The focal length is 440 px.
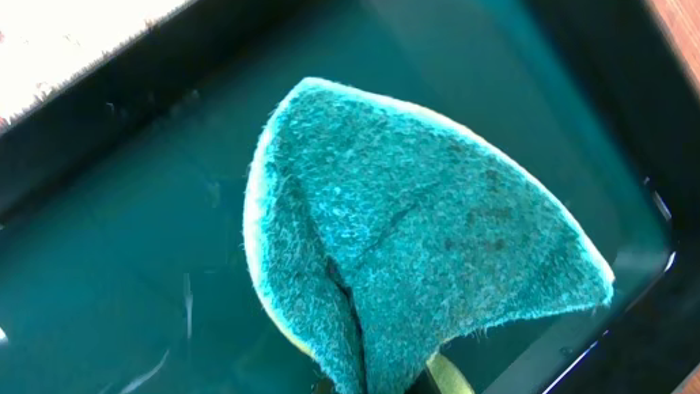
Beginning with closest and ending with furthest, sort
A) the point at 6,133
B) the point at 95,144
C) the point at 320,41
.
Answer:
the point at 6,133 → the point at 95,144 → the point at 320,41

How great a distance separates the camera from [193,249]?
152 millimetres

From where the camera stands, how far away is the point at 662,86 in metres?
0.146

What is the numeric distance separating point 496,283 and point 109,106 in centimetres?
11.2

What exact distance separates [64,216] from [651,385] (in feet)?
0.668

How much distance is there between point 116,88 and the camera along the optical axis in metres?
0.123

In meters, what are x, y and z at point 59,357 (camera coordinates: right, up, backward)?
(-0.093, -0.052, -0.145)

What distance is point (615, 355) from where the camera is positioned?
0.162 m

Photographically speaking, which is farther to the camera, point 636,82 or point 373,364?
point 636,82

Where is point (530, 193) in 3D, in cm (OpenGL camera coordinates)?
(3.3, 0.1, -7.8)

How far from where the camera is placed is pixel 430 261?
0.274 ft

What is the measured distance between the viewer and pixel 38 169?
0.419 feet

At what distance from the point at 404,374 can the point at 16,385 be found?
0.136m

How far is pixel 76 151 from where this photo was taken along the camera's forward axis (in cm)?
13.4

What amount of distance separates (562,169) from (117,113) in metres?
0.159

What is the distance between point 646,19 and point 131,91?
0.524 feet

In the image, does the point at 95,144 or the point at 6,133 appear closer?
the point at 6,133

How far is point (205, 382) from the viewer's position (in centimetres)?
15.3

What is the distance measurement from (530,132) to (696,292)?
8.8cm

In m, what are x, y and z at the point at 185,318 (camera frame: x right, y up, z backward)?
(-0.055, -0.041, -0.152)

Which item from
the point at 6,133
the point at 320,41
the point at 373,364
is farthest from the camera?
the point at 320,41

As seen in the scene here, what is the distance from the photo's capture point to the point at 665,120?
15.2cm

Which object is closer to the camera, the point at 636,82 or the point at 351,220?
the point at 351,220
